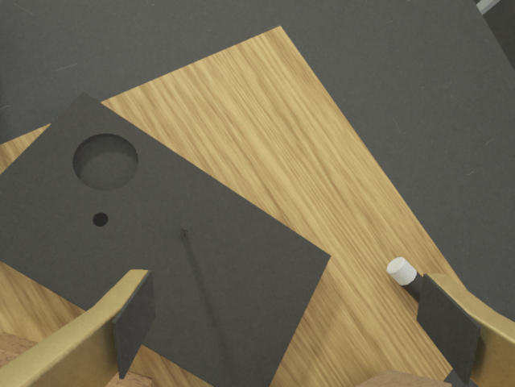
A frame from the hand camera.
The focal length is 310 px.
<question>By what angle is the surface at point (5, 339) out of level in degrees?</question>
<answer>90</answer>
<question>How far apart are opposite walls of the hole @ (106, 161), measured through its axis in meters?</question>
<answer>0.04</answer>
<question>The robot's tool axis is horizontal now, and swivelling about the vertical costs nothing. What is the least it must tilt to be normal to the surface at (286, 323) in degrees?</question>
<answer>90</answer>
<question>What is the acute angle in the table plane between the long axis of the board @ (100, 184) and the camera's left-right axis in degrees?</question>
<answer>31</answer>
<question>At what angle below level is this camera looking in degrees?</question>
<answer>69</answer>
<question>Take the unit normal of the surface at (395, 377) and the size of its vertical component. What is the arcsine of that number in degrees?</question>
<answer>0</answer>
